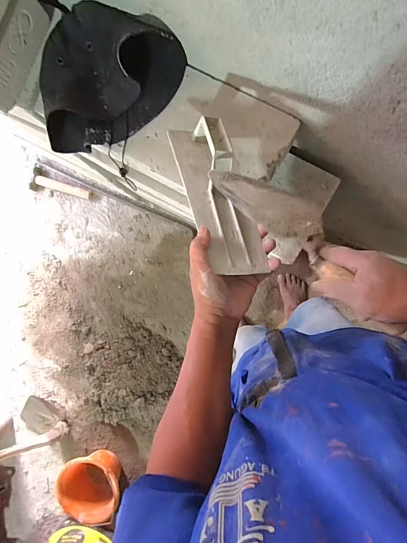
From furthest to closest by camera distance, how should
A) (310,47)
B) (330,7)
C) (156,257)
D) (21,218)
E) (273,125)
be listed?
(21,218)
(156,257)
(273,125)
(310,47)
(330,7)

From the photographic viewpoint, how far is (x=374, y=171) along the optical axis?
590mm

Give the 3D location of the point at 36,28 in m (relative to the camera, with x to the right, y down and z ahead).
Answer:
(-0.309, -0.449, 0.590)

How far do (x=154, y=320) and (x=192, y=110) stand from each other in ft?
2.998

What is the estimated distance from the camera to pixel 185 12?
0.456 meters

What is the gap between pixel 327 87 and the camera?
1.464ft

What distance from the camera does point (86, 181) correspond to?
4.418 ft

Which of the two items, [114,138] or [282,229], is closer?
[282,229]

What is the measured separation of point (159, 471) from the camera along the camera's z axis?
32.9 cm

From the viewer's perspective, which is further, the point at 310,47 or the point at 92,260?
the point at 92,260

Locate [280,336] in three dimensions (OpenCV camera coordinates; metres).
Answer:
(0.120, 0.102, 0.475)

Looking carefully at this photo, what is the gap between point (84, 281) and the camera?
1358mm

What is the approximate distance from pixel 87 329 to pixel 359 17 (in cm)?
133.4

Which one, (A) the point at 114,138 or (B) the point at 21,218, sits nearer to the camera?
(A) the point at 114,138

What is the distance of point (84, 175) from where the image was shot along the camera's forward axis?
135.2cm

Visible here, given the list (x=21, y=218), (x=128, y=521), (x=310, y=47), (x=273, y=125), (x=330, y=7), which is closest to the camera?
(x=128, y=521)

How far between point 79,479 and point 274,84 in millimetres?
1498

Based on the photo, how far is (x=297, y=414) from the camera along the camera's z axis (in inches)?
10.96

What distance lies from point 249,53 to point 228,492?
54.7 centimetres

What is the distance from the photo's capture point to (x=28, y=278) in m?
1.428

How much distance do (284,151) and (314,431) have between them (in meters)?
0.467

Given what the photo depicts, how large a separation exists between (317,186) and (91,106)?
470 millimetres

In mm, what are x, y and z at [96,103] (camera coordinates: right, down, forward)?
(-200, -312, 587)
